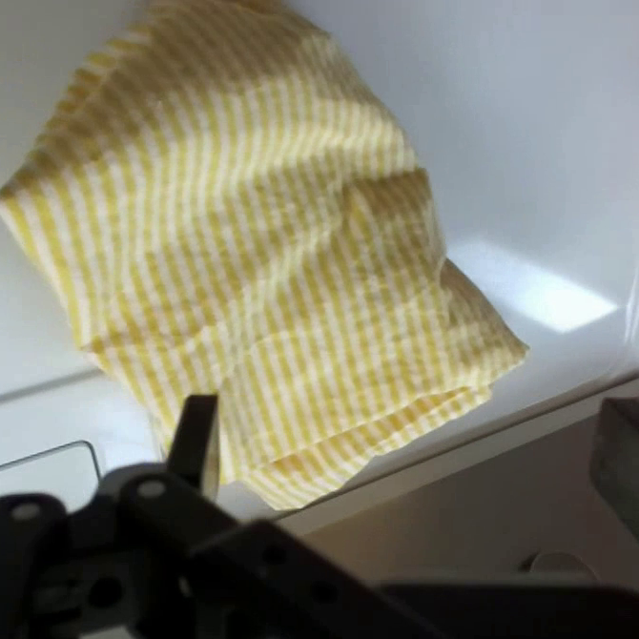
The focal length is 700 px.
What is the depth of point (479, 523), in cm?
47.0
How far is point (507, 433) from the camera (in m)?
0.521
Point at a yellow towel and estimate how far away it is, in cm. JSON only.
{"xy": [213, 203], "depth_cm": 28.9}
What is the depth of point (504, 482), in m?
0.493
